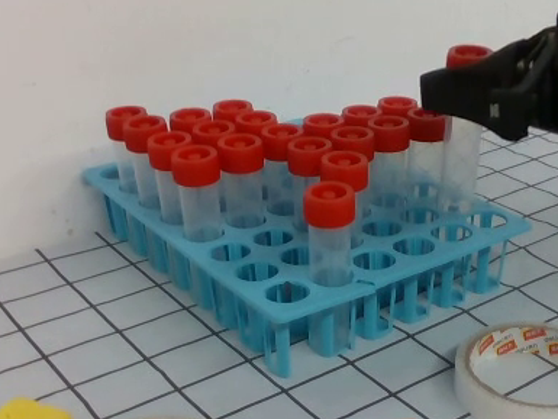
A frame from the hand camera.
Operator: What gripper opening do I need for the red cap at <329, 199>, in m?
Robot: 0.029 meters
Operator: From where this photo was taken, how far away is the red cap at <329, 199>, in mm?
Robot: 498 millimeters
